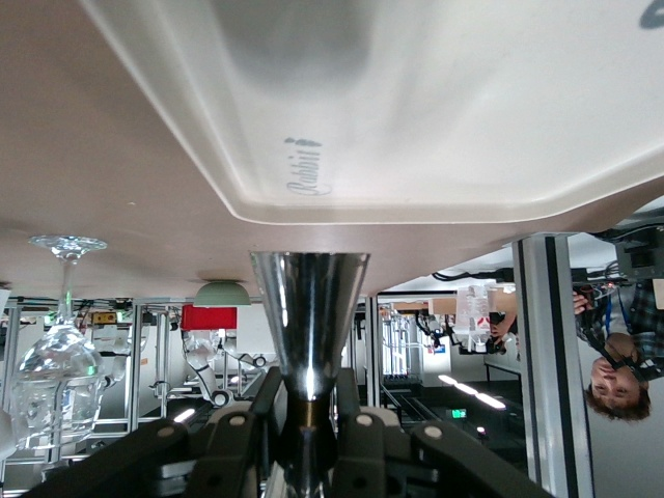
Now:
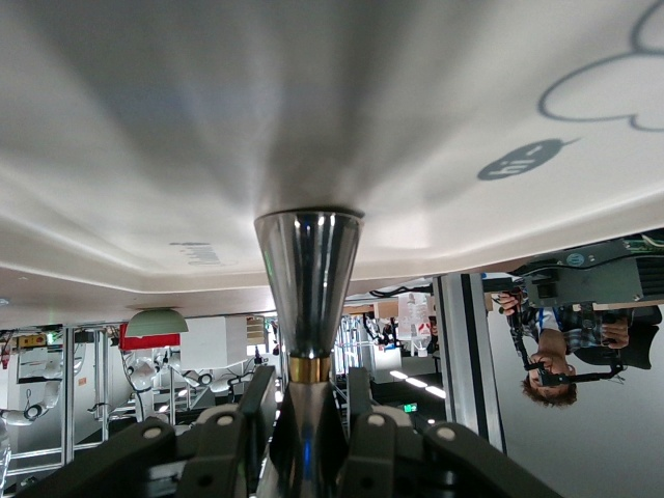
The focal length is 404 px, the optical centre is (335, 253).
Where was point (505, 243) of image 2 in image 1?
[618, 172]
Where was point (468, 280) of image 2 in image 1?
[553, 244]
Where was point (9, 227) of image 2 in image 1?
[171, 72]
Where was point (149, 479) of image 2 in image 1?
on the gripper
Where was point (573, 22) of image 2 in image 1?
out of view
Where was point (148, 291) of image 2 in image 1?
[244, 217]
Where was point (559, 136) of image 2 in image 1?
out of view
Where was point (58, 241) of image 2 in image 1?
[198, 110]
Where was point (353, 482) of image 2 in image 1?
on the gripper
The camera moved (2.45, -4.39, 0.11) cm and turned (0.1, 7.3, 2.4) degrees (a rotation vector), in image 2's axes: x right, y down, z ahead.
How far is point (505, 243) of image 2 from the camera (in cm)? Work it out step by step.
Match in image 1: (618, 172)
Lens distortion: small
With the camera's turn undone = (618, 172) rotated by (-0.1, -7.3, -2.4) degrees = (544, 169)
Disparity in y = 169 - 243 = -74 px
Pixels from centre = 169 - 253 = -84 px
Depth = (focal length * move down - pixels from centre * move ahead) / disparity = (404 * (-4.39) - (-84) * 0.11) / (-74) = (-1773.56 - (-9.24)) / (-74) = -1764.32 / (-74) = 23.8 cm
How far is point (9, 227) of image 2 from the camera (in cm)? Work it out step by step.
Match in image 1: (171, 72)
Lens distortion: small
With the camera's turn undone = (171, 72) rotated by (-0.1, -7.3, -2.4) degrees = (99, 70)
Disparity in y = 70 - 227 = -157 px
Pixels from centre = 70 - 253 = -183 px
Depth = (focal length * move down - pixels from centre * move ahead) / disparity = (404 * (-4.39) - (-183) * 0.11) / (-157) = (-1773.56 - (-20.13)) / (-157) = -1753.43 / (-157) = 11.2 cm
